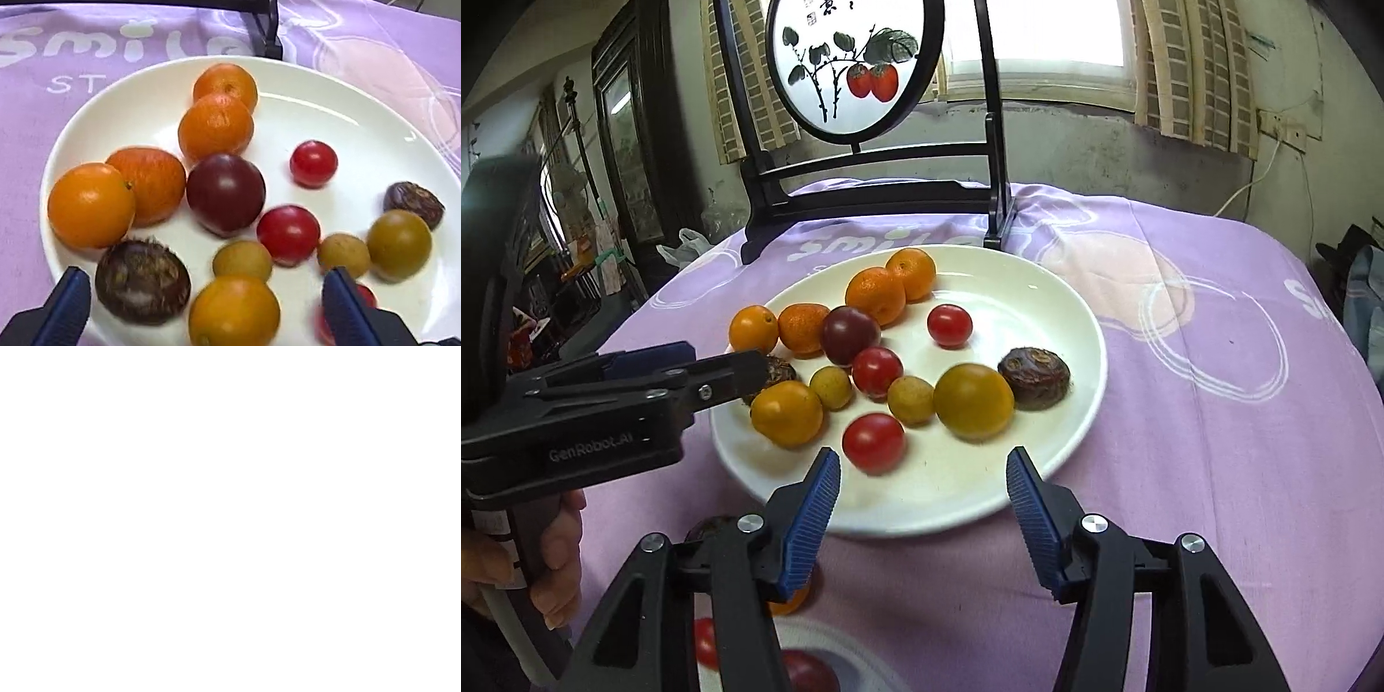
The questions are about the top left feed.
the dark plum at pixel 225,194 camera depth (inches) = 8
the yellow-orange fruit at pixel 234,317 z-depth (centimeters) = 15
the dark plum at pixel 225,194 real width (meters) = 0.04
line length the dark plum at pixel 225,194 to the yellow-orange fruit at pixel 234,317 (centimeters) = 6
